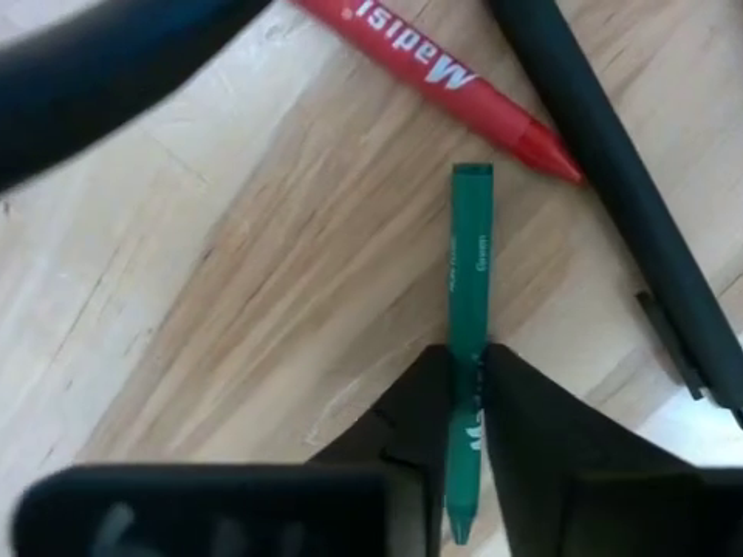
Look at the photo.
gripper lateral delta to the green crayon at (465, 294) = 0.2 cm left.
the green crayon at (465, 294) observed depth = 9.6 cm.
